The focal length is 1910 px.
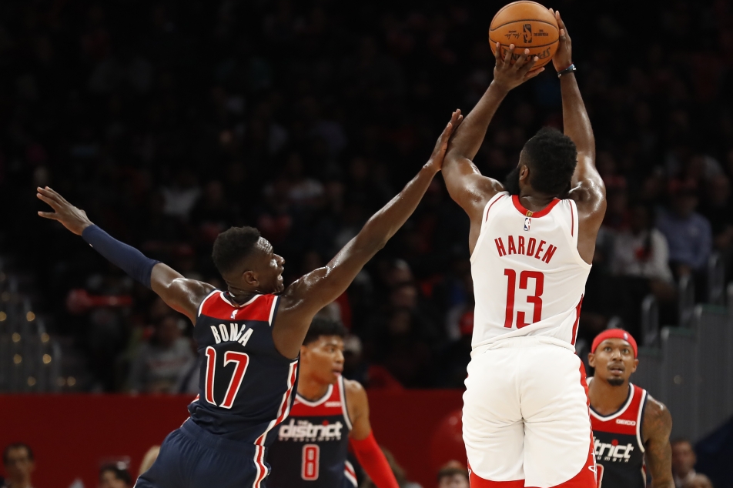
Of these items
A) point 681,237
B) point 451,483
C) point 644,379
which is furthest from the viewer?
point 681,237

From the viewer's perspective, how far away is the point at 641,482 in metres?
12.2

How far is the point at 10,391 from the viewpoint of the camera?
746 inches

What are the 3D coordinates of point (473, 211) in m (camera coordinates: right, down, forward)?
(0.50, -0.15, 8.90)

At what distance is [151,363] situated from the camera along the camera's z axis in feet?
62.0

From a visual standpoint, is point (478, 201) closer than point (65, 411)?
Yes

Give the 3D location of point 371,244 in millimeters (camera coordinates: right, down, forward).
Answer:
(24, 2, 9178)

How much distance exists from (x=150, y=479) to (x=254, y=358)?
74 cm

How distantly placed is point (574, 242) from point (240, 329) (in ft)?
5.35

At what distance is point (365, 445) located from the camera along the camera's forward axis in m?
12.9

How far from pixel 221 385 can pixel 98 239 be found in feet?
4.25

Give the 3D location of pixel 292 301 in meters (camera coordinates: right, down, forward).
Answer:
(-0.35, 0.27, 9.06)

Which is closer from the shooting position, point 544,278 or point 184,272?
point 544,278

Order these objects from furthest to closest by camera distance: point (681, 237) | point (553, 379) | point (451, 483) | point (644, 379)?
point (681, 237)
point (644, 379)
point (451, 483)
point (553, 379)

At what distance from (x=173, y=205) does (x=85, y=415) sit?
612 cm

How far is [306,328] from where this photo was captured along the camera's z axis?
9046 millimetres

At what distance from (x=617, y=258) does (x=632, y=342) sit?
360 inches

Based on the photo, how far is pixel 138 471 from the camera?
57.1 ft

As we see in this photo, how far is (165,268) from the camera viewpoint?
32.0ft

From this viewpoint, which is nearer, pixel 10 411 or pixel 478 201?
pixel 478 201

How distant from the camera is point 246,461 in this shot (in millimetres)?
8851

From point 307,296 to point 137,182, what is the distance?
1432 centimetres

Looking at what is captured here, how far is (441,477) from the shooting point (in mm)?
15854
